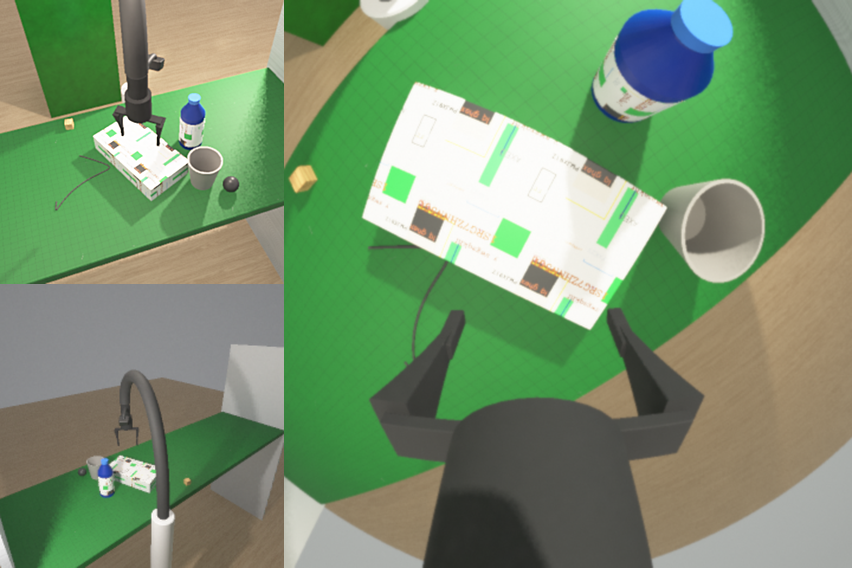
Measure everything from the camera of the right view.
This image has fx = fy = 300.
Query: Work out where to send the fingers, relative to themselves, to reach the bottle @ (659, 60).
[A] 0.070 metres to the left, 0.152 metres up, 0.016 metres forward [B] 0.070 metres to the right, 0.152 metres down, 0.016 metres forward [C] 0.070 metres to the left, 0.152 metres down, 0.016 metres forward [D] 0.070 metres to the right, 0.152 metres up, 0.016 metres forward
Result: D
Query: From the wrist cam's point of view, where is the cup @ (714, 227) relative to the gripper's aim, horizontally and vertically?
[A] 0.189 metres to the right, 0.031 metres up [B] 0.189 metres to the right, 0.031 metres down [C] 0.189 metres to the left, 0.031 metres down [D] 0.189 metres to the left, 0.031 metres up
Result: A
Query: The gripper needs to line up with the cube @ (303, 178); what side-to-side move does that take?
[A] 0.271 metres to the right [B] 0.271 metres to the left
Result: B
Query: Robot, how far up or down in your own frame do you need to shift to line up with the cube @ (303, 178)?
[A] 0.092 metres down [B] 0.092 metres up
Result: B
